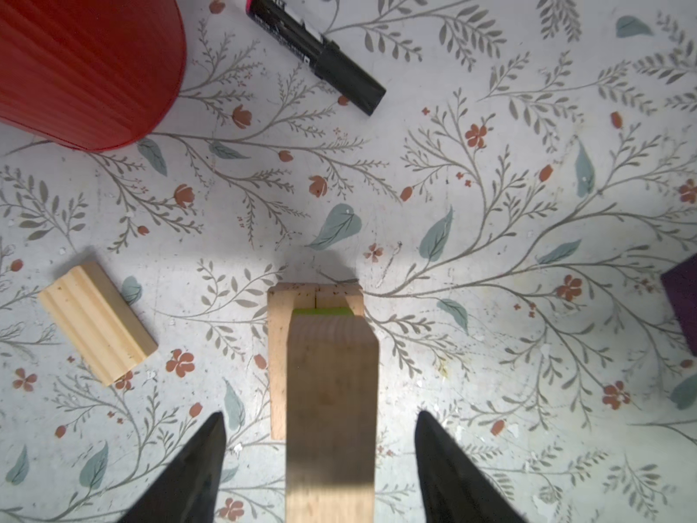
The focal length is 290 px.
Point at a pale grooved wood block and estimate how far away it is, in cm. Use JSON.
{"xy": [85, 303], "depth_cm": 16.0}
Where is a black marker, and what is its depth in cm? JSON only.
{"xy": [320, 53], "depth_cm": 15.2}
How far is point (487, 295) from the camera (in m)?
0.182
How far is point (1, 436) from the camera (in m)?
0.180
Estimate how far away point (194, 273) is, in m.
0.175
